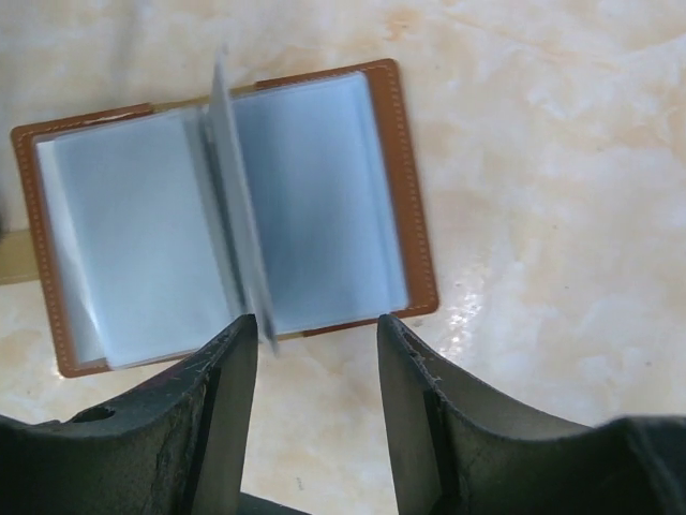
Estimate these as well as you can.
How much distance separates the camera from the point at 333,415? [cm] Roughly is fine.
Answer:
20
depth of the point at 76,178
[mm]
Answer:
179
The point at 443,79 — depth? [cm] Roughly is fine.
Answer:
19
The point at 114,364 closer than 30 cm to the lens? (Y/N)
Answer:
Y
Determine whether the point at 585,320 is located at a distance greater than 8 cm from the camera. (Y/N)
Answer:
Y
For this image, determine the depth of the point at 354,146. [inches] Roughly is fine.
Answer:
7
